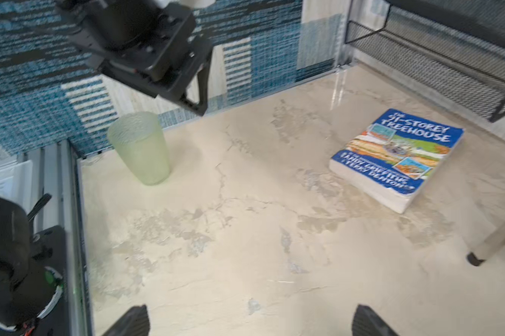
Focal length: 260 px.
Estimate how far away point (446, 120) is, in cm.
51.6
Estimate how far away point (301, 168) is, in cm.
44.8
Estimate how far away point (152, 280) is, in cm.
33.3
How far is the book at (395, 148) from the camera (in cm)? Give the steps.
Real size ≈ 13.2 cm
Opposite edges: (368, 127), (430, 175)
Size in the image = sqrt((430 - 368)^2 + (175 - 127)^2) = 78 px
Distance from the camera = focal length * real size / size in the image = 260 * 13.2 / 78 = 44.0 cm
